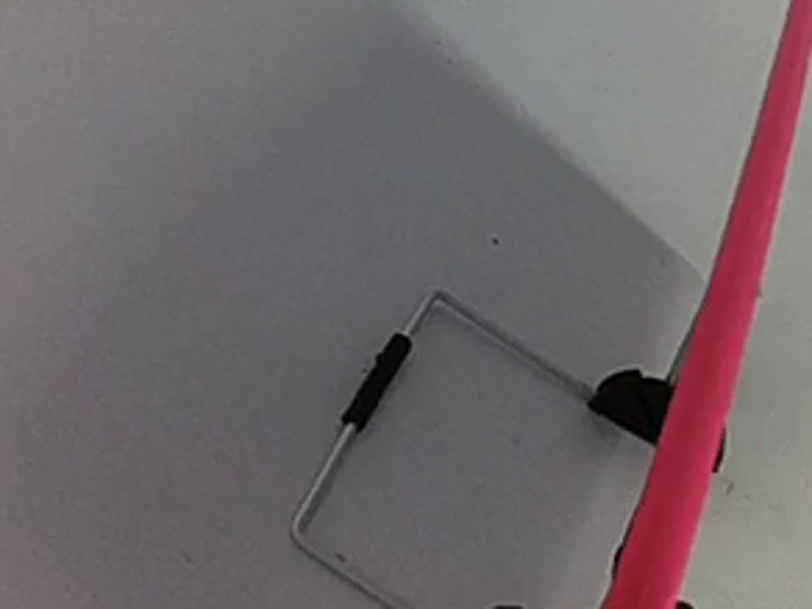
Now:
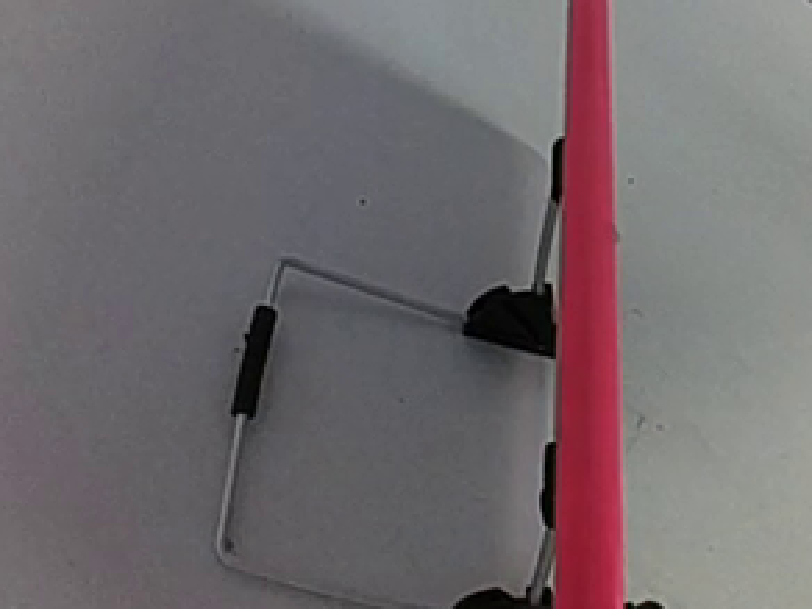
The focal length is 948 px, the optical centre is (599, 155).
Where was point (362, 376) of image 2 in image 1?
[483, 413]
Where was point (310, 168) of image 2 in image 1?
[449, 200]
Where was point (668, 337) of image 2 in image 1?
[763, 411]
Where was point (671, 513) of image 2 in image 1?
[748, 580]
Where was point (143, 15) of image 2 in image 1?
[298, 21]
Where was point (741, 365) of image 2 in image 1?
out of view
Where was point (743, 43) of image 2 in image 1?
out of view
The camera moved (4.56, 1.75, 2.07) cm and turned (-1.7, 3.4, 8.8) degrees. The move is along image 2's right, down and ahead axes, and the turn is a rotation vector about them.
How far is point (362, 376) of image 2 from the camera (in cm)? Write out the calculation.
Match in image 1: (483, 413)
Lens distortion: too large to triangulate
Depth by eye ≈ 41.6 cm
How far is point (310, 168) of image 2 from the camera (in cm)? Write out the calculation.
Match in image 1: (449, 200)
Lens distortion: too large to triangulate
Depth by eye ≈ 49.1 cm
